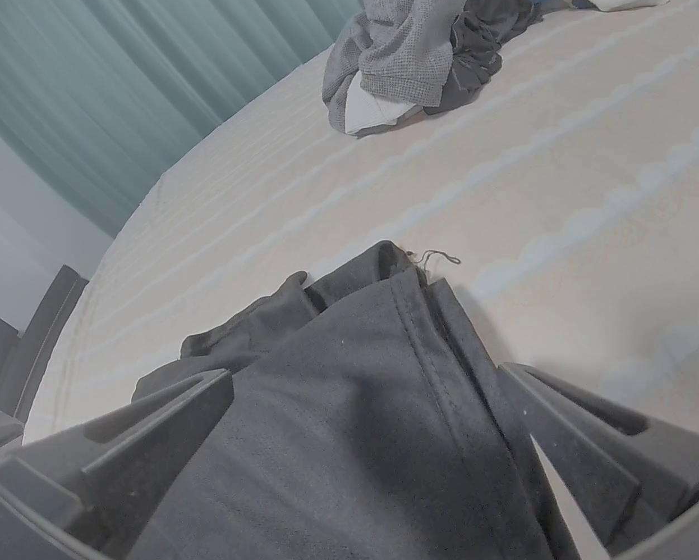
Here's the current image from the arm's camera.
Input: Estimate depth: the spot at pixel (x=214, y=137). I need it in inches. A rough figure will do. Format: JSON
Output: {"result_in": 42}
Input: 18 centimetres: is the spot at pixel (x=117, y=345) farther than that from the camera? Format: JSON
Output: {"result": true}
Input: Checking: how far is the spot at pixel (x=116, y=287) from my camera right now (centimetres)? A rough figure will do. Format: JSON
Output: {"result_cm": 60}
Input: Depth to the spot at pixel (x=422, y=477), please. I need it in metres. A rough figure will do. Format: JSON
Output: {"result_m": 0.10}
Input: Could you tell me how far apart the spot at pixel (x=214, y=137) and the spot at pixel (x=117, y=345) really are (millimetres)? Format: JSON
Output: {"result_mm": 991}
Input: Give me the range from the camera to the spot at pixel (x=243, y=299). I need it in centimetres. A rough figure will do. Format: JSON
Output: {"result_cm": 27}
